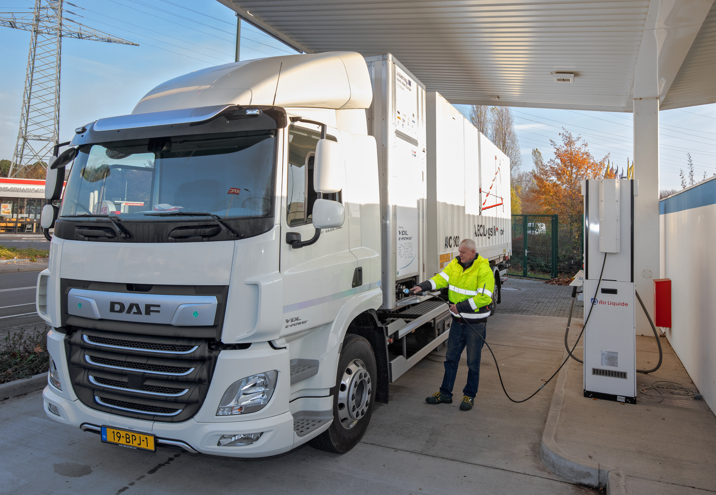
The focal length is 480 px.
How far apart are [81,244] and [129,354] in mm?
889

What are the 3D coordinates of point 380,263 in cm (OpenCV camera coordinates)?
(23, 16, 485)

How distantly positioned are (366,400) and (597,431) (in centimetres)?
215

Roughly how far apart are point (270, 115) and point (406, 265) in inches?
102

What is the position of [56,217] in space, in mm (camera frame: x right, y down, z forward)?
(-2465, -247, 3961)

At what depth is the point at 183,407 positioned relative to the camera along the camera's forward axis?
10.4 ft

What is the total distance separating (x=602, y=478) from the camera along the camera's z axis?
370 cm

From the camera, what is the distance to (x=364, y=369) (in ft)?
14.3

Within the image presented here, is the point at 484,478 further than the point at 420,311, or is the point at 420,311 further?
the point at 420,311

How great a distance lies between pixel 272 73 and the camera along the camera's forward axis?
3.81 metres

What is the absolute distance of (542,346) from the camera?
8234mm

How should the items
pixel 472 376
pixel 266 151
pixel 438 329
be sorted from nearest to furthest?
pixel 266 151 → pixel 472 376 → pixel 438 329

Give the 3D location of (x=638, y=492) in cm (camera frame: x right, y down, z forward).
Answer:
(197, 172, 340)

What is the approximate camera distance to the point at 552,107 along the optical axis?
12297 mm

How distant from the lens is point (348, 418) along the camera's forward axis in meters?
4.14

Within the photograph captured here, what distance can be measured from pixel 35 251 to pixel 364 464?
21311 millimetres

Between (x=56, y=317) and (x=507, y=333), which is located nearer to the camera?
(x=56, y=317)

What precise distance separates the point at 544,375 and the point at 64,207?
19.5 ft

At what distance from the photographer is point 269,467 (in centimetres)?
400

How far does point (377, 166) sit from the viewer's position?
15.5ft

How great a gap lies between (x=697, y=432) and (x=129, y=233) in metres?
5.19

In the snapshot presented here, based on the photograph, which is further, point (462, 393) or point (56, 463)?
point (462, 393)

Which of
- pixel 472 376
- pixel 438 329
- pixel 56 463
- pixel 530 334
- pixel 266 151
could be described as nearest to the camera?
pixel 266 151
